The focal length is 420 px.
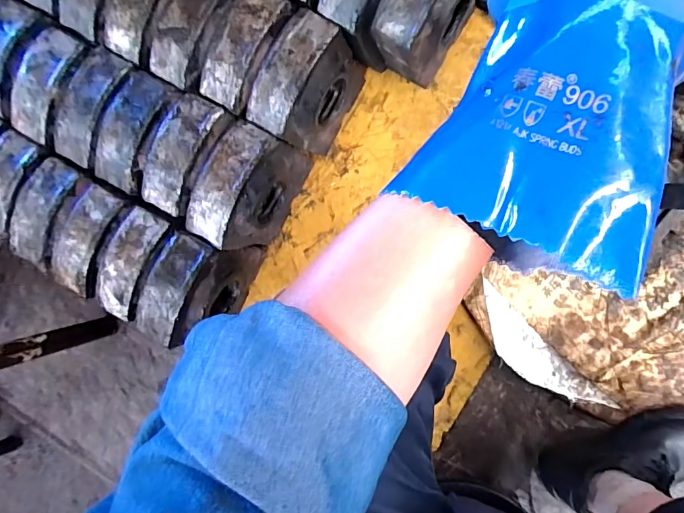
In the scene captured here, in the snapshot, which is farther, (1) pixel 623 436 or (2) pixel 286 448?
(1) pixel 623 436

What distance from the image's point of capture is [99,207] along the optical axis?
2.016ft

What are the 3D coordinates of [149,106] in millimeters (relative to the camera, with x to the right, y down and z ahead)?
(-246, -195, 581)

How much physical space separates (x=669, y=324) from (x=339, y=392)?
62.0cm

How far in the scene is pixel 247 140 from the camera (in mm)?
556

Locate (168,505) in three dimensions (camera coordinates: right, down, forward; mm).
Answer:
(-62, 91, 160)

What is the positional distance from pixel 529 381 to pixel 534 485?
7.02 inches

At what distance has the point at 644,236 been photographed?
148 mm

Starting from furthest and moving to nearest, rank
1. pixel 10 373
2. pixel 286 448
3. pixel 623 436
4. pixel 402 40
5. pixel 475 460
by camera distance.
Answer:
pixel 10 373, pixel 475 460, pixel 623 436, pixel 402 40, pixel 286 448

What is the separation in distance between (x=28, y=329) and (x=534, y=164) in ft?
3.430

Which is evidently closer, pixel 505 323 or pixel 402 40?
pixel 402 40

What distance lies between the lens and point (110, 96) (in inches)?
23.51

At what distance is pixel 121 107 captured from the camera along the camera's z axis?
587 millimetres

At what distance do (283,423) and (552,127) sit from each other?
154mm

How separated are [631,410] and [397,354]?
62.1 centimetres

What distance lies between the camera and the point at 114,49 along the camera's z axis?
608mm

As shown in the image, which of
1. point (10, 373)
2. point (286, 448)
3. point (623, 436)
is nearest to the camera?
point (286, 448)

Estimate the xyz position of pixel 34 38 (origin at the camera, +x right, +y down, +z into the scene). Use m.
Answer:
(-0.413, -0.297, 0.626)

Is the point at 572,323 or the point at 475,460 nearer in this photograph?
the point at 572,323

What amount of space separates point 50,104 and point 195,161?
0.232 m

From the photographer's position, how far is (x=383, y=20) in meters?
0.512

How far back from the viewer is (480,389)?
0.651 m

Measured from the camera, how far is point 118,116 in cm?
58.6
